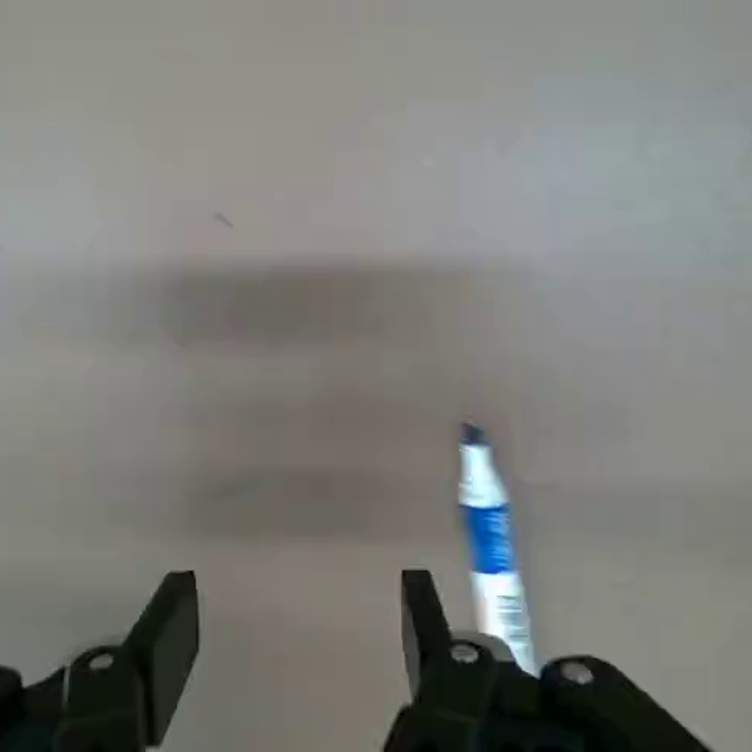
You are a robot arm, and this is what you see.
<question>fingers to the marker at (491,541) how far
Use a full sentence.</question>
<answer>The marker at (491,541) lies roughly 11.3 cm from the fingertips.</answer>
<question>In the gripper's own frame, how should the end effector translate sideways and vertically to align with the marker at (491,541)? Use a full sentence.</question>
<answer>The sideways and vertical offset from the gripper's axis to the marker at (491,541) is 7.1 cm to the right and 2.1 cm down.</answer>
